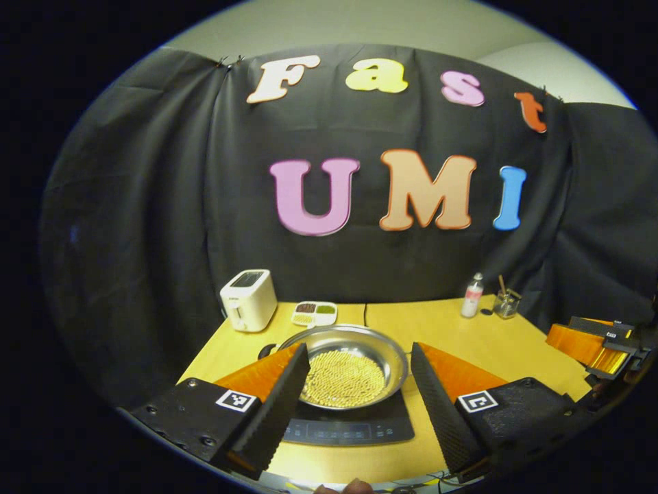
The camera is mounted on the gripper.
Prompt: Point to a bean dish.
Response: (314, 313)

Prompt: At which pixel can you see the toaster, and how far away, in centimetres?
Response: (248, 300), 60.1 cm

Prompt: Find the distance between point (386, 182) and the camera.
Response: Roughly 69.2 cm

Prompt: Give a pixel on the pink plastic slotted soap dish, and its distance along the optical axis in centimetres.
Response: Not in view

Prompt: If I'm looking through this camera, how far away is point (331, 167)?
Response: Roughly 68.8 cm

